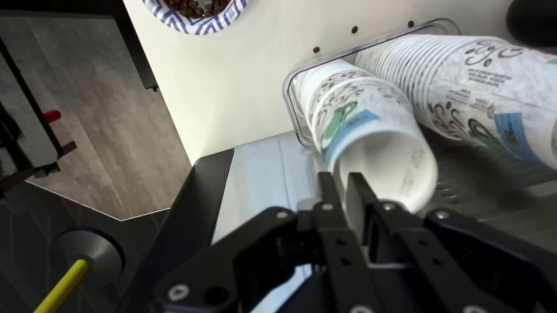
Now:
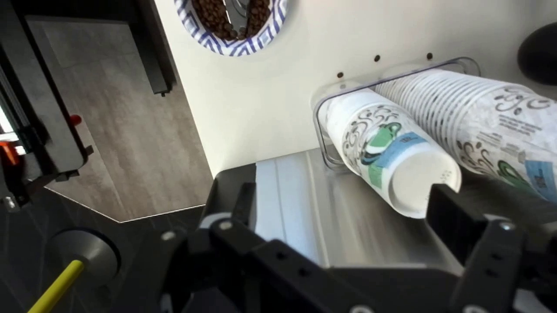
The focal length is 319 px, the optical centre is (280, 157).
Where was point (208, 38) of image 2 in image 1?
[171, 16]
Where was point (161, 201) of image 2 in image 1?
[160, 198]
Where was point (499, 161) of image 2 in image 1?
[469, 120]
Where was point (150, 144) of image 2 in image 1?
[146, 140]
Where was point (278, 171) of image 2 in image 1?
[255, 153]
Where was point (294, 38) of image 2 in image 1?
[265, 14]
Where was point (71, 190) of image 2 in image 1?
[70, 191]
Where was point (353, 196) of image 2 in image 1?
hidden
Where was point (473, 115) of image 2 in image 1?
[442, 73]
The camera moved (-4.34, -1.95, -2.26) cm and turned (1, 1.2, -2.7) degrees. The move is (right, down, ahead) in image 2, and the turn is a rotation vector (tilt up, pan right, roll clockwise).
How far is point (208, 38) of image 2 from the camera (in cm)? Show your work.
In image 1: (171, 16)
Lens distortion: small
Corrected for the turn = (171, 16) rotated by (-1, -1.2, 2.7) degrees = (171, 17)
Disparity in x = 171 - 208 = -37 px
Pixels from centre = 171 - 280 = -109 px
Depth = (focal length * move right - pixels from centre * move ahead) / disparity = (319 * (-4.34) - (-109) * (-2.26)) / (-37) = (-1384.46 - 246.34) / (-37) = -1630.8 / (-37) = 44.1 cm
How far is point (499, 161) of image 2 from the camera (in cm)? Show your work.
In image 1: (469, 120)
Lens distortion: small
Corrected for the turn = (469, 120) rotated by (-1, -1.2, 2.7) degrees = (461, 135)
Disparity in x = 461 - 499 = -38 px
Pixels from centre = 461 - 280 = 181 px
Depth = (focal length * move right - pixels from centre * move ahead) / disparity = (319 * (-4.34) - 181 * (-2.26)) / (-38) = (-1384.46 - (-409.06)) / (-38) = -975.4 / (-38) = 25.7 cm
